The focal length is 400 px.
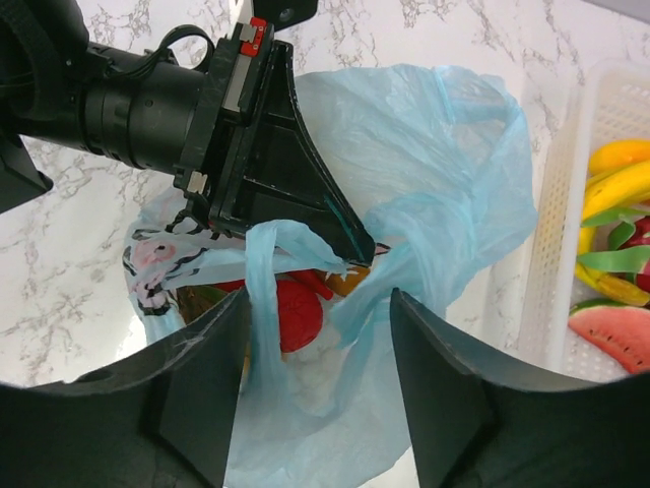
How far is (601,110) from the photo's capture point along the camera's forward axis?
1.397ft

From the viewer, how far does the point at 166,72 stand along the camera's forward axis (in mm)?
193

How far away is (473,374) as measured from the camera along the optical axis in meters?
0.071

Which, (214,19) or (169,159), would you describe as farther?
(214,19)

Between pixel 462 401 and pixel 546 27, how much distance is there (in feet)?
2.004

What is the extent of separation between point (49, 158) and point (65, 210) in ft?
0.197

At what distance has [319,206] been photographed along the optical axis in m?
0.209

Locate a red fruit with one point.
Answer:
(302, 313)

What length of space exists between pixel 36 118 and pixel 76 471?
0.630ft

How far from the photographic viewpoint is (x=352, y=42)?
1.565 ft

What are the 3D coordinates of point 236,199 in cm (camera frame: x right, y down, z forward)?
(-4.2, -2.2, 19.0)

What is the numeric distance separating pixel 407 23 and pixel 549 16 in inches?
7.90

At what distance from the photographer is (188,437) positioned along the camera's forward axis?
0.079 metres

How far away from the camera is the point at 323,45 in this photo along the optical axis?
1.546ft

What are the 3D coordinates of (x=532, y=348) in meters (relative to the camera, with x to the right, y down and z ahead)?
(0.201, 0.099, 0.379)

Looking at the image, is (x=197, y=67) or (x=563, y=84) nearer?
(x=197, y=67)

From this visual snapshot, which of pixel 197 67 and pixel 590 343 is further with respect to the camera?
pixel 590 343

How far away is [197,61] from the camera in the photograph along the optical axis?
44.6cm
